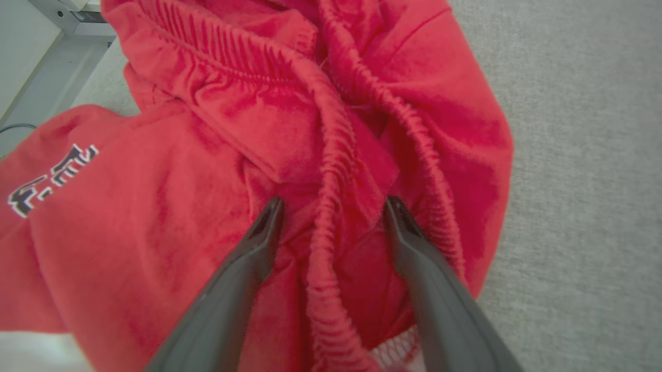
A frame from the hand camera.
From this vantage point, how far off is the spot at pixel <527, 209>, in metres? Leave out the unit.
0.077
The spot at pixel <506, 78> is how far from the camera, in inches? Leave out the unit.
3.7
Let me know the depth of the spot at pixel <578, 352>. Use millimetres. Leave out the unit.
64
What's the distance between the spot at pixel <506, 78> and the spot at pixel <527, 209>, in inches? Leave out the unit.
1.9
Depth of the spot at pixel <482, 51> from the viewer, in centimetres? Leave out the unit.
10.0
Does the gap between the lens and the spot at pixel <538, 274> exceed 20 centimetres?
nope
